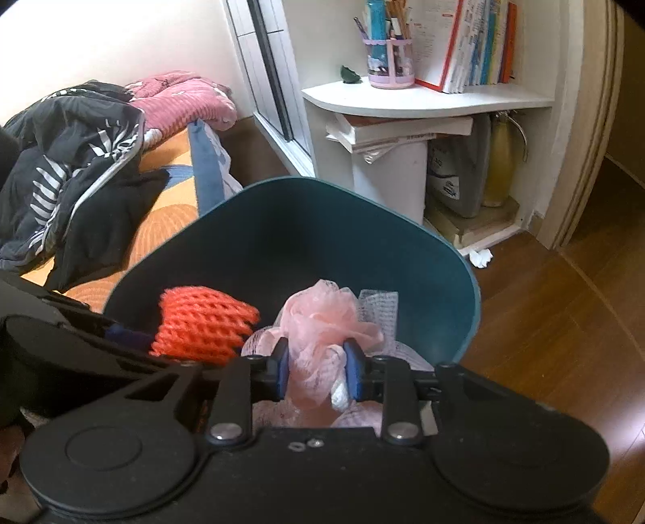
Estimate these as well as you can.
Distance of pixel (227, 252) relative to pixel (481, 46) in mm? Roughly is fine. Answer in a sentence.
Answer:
I get 622 millimeters.
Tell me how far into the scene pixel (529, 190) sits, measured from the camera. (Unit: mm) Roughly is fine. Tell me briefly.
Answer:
Close to 680 millimeters.
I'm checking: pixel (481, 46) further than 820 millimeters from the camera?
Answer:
Nope
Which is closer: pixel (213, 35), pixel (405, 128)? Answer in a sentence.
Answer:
The closer one is pixel (405, 128).
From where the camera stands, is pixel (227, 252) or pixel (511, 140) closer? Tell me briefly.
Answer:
Pixel (227, 252).
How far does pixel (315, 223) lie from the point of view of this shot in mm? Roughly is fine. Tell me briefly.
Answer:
291 millimeters or so.
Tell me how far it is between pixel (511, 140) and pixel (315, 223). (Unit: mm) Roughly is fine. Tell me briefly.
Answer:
Around 639 millimeters, point to point.
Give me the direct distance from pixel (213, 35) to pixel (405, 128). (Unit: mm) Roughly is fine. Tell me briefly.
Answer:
roughly 1336 millimeters
